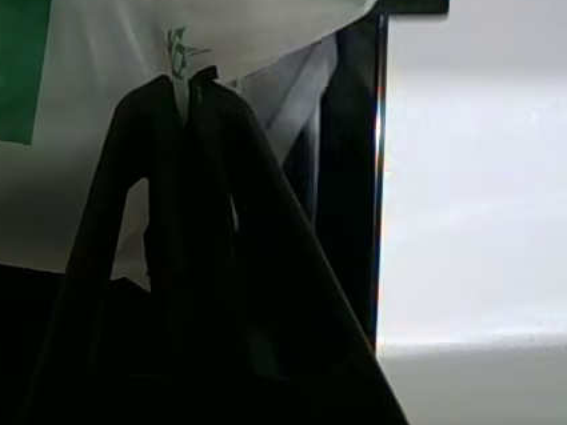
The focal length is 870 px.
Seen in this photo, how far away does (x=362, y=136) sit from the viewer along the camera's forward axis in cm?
20.1

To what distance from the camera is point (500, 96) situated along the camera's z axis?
39.9 centimetres

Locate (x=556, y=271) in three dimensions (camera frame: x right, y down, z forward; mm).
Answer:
(114, 24, 405)

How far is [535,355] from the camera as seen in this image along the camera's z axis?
0.387 m

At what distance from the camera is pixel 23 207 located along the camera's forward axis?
5.60 inches

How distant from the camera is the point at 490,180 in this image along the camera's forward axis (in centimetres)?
40.0

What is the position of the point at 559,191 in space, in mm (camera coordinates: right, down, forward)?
(117, -11, 408)

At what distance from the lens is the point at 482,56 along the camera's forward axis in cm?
39.5

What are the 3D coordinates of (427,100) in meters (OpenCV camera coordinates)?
(0.060, -0.049, 0.391)

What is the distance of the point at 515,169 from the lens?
403 millimetres

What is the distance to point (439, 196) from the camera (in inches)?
15.51

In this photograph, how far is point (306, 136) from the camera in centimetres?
20.3
